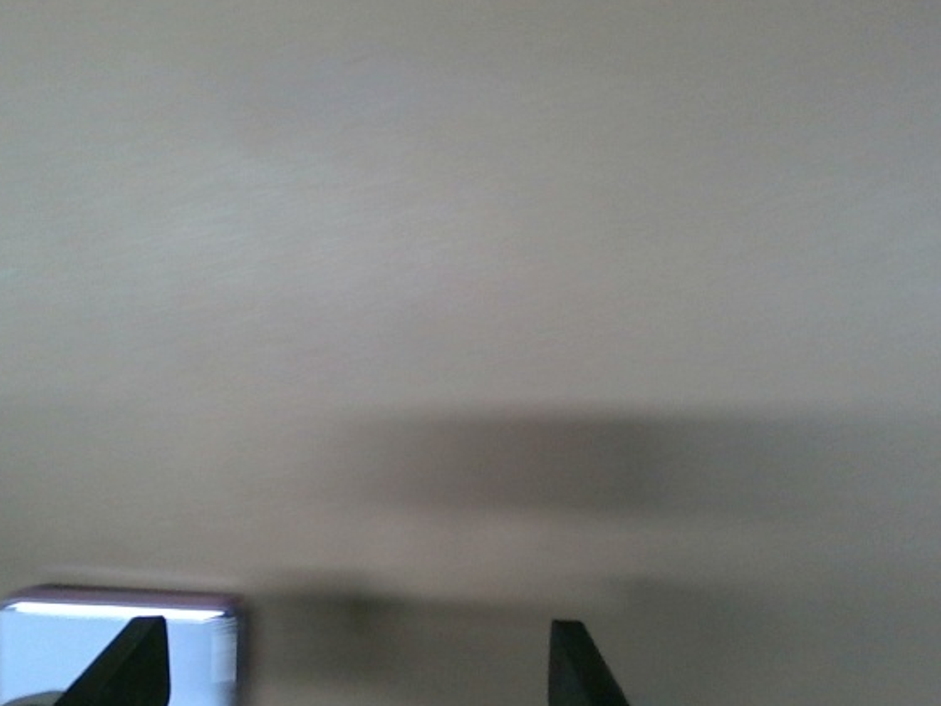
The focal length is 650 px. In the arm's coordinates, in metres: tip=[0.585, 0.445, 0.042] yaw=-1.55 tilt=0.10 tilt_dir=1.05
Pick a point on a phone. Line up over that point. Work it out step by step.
Phone: at (47, 631)
Spot straight below the gripper: (386, 574)
Gap right in the image ≈ -0.100 m
Gap up in the image ≈ -0.011 m
Image right, in the arm's axes = (cos(yaw), sin(yaw)) = (cos(-1.55), sin(-1.55)) = (0.021, -1.000)
Image up, in the arm's axes = (-sin(yaw), cos(yaw)) = (1.000, 0.021)
Move = gap right × image right + gap up × image up = -0.100 × (0.021, -1.000) + (-0.011) × (1.000, 0.021) = (-0.013, 0.100) m
Goal = tip + move = (0.585, 0.445) + (-0.013, 0.100) = (0.572, 0.545) m
Length of the move = √((-0.013)² + 0.100²) = 0.101 m
Lined up already (within 0.02 m)? 0.101 ≥ 0.02, so no
